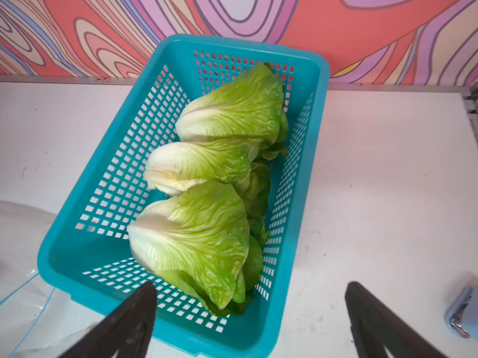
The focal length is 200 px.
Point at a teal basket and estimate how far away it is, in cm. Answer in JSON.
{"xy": [63, 263], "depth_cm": 22.2}
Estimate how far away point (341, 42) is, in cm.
34.9
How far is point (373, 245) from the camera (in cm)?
28.8
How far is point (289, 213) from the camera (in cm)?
21.6
